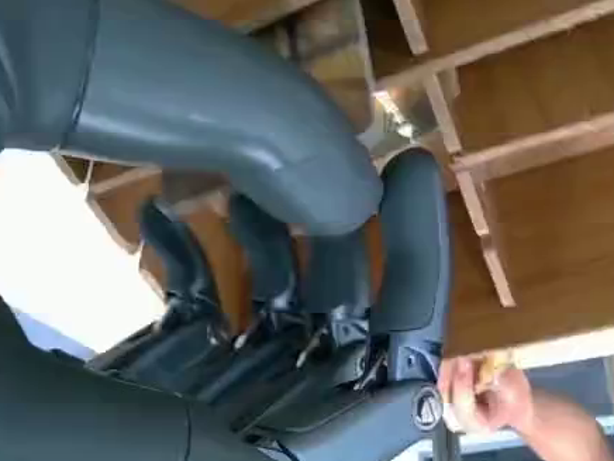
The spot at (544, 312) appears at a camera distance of 18.2cm.
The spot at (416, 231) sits 13.4cm from the camera.
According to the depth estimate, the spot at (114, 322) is 46.4cm from the camera.
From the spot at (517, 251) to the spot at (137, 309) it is 31.5cm.
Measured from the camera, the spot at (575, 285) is 18.1cm away.
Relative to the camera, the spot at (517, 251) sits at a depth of 19.7cm.
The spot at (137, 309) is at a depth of 44.4cm.
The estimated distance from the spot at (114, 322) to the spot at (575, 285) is 36.4cm.
